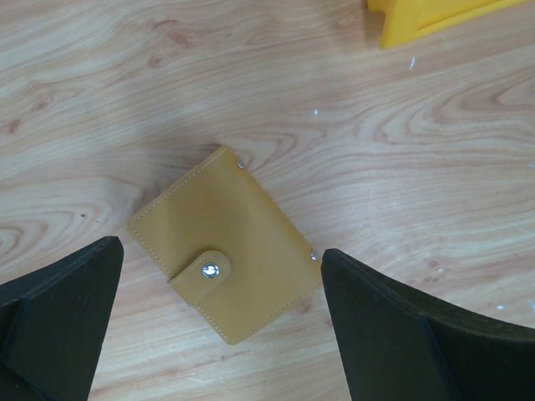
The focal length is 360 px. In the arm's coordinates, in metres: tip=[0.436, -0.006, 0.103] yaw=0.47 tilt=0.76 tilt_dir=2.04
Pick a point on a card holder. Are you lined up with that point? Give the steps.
Card holder: at (235, 258)
Going straight down, the gripper lands at: (216, 225)
Offset right in the image ≈ 0.011 m
Offset up in the image ≈ -0.020 m
Image right, in the arm's axes = (cos(yaw), sin(yaw)) = (cos(0.47), sin(0.47)) = (0.892, 0.453)
Image up, in the arm's axes = (-sin(yaw), cos(yaw)) = (-0.453, 0.892)
Move = offset right × image right + offset up × image up = 0.011 × (0.892, 0.453) + (-0.020) × (-0.453, 0.892) = (0.019, -0.013) m
New position = tip + move = (0.436, -0.006) + (0.019, -0.013) = (0.455, -0.019) m
Length of the move = √(0.019² + (-0.013)²) = 0.023 m
Lined up (within 0.02 m)? 0.023 ≥ 0.02, so no
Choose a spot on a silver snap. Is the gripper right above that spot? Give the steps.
Silver snap: at (211, 269)
Going straight down, the gripper lands at: (216, 225)
Offset right in the image ≈ -0.003 m
Offset up in the image ≈ -0.025 m
Image right, in the arm's axes = (cos(yaw), sin(yaw)) = (cos(0.47), sin(0.47)) = (0.892, 0.453)
Image up, in the arm's axes = (-sin(yaw), cos(yaw)) = (-0.453, 0.892)
Move = offset right × image right + offset up × image up = -0.003 × (0.892, 0.453) + (-0.025) × (-0.453, 0.892) = (0.009, -0.024) m
New position = tip + move = (0.436, -0.006) + (0.009, -0.024) = (0.445, -0.030) m
Length of the move = √(0.009² + (-0.024)²) = 0.026 m
Lined up (within 0.02 m)? 0.026 ≥ 0.02, so no
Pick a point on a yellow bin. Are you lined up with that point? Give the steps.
Yellow bin: at (419, 23)
Going straight down, the gripper lands at: (216, 225)
Offset right in the image ≈ 0.103 m
Offset up in the image ≈ 0.109 m
Image right, in the arm's axes = (cos(yaw), sin(yaw)) = (cos(0.47), sin(0.47)) = (0.892, 0.453)
Image up, in the arm's axes = (-sin(yaw), cos(yaw)) = (-0.453, 0.892)
Move = offset right × image right + offset up × image up = 0.103 × (0.892, 0.453) + 0.109 × (-0.453, 0.892) = (0.042, 0.144) m
New position = tip + move = (0.436, -0.006) + (0.042, 0.144) = (0.478, 0.138) m
Length of the move = √(0.042² + 0.144²) = 0.150 m
Lined up (within 0.02 m)? 0.150 ≥ 0.02, so no
